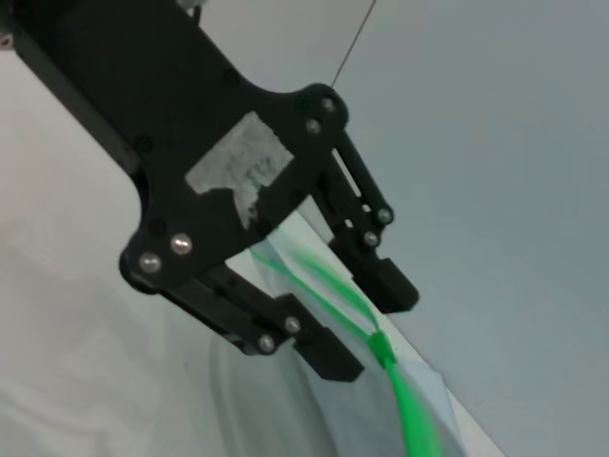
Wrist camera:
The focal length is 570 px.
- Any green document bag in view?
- Yes.
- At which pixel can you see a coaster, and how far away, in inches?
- Coaster not found.
